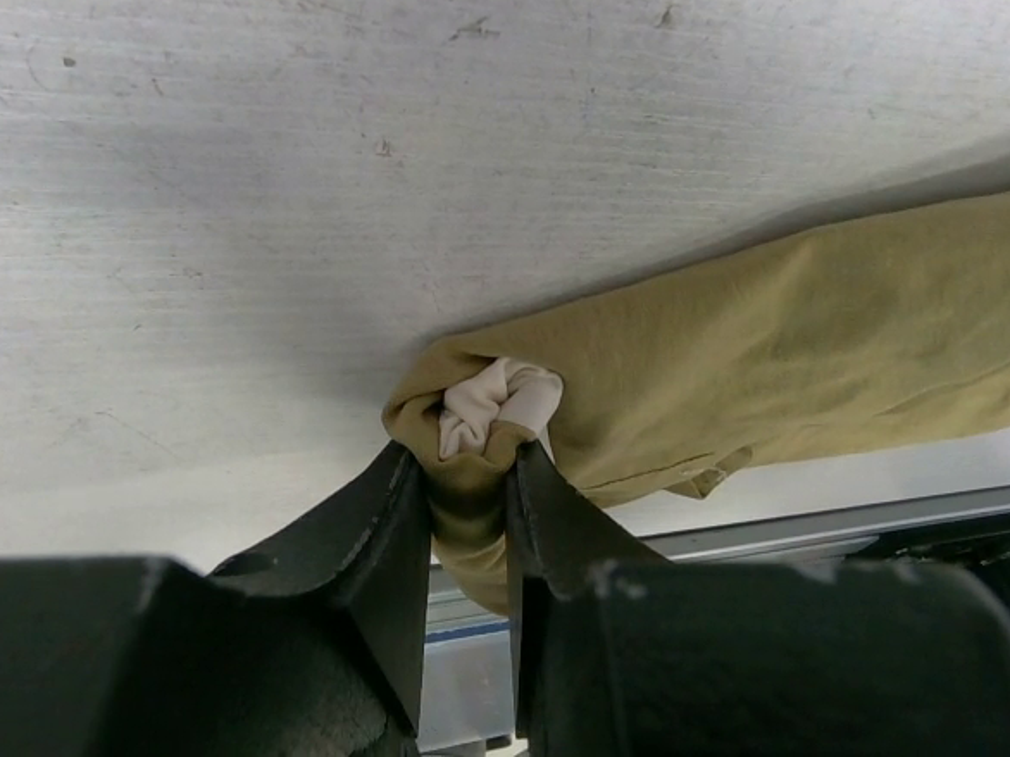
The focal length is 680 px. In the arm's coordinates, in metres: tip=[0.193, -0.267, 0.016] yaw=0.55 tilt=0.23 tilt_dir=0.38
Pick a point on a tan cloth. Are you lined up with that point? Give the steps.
Tan cloth: pixel (891, 330)
Going straight down, the gripper lands at: (473, 428)
Offset right in the picture ≈ 0.087 m
Offset up in the picture ≈ 0.021 m
Picture right, in the arm's axes = (cos(yaw), sin(yaw)) = (cos(0.55), sin(0.55)) = (0.853, 0.523)
Picture up, in the arm's axes = (-sin(yaw), cos(yaw)) = (-0.523, 0.853)
Move = offset right · picture right + offset up · picture up = 0.087 · (0.853, 0.523) + 0.021 · (-0.523, 0.853) = (0.063, 0.063) m
Target = tip + move = (0.193, -0.267) + (0.063, 0.063) = (0.256, -0.204) m
Length of the move = √(0.063² + 0.063²) = 0.089 m
Lined up (within 0.02 m)? 0.089 ≥ 0.02, so no
